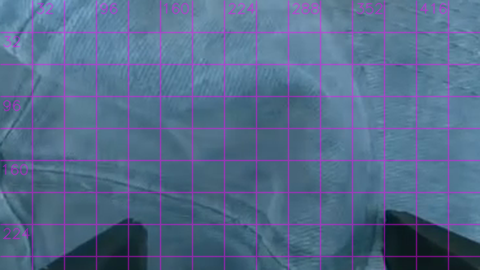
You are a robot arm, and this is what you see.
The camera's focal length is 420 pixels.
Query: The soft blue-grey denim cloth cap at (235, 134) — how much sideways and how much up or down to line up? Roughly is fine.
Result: 7 mm left / 20 mm up.
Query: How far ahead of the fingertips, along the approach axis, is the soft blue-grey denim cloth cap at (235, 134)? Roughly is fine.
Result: Approximately 13 mm.
